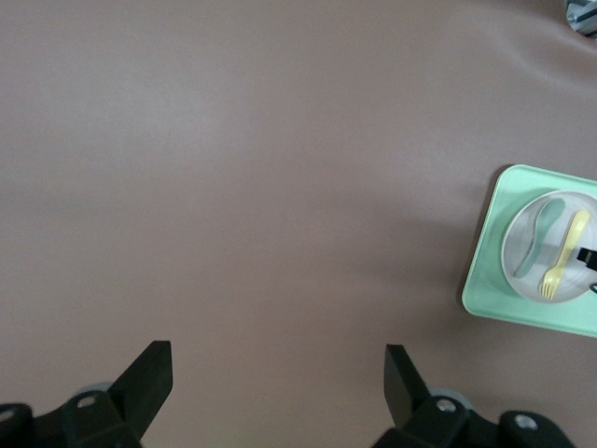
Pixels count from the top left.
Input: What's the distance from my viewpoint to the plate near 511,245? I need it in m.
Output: 0.604 m
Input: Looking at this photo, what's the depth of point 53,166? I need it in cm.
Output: 55.9 cm
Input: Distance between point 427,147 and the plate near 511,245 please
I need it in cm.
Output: 22.0 cm
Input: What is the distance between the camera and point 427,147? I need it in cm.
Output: 58.2 cm
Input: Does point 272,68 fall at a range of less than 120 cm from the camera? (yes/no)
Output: Yes
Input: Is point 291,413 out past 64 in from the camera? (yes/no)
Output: No
